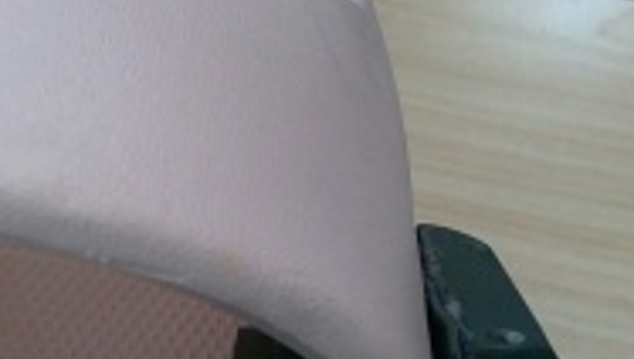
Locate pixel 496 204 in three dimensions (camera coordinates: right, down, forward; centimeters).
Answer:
(6.4, 1.0, 26.2)

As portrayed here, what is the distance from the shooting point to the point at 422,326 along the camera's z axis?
0.083 m

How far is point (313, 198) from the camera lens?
0.076m

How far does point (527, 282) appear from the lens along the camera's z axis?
0.246 metres

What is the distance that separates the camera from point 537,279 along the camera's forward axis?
0.247 meters

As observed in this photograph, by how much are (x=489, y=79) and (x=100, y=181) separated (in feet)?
0.804

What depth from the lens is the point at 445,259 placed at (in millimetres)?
96

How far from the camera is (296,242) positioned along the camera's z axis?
0.230 feet

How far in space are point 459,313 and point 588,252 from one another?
18.6 centimetres

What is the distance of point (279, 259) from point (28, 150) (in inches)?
0.92

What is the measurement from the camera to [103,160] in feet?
0.207

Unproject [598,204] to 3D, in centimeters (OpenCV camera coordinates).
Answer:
(9.9, 0.9, 25.9)

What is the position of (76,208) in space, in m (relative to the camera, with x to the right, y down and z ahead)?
(-0.019, 0.002, 0.059)

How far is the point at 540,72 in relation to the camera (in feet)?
0.946

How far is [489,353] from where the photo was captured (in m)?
0.074

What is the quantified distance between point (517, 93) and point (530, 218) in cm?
5.3

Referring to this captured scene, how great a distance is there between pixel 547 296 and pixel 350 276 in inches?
7.39

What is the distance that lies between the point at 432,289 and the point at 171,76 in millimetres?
40
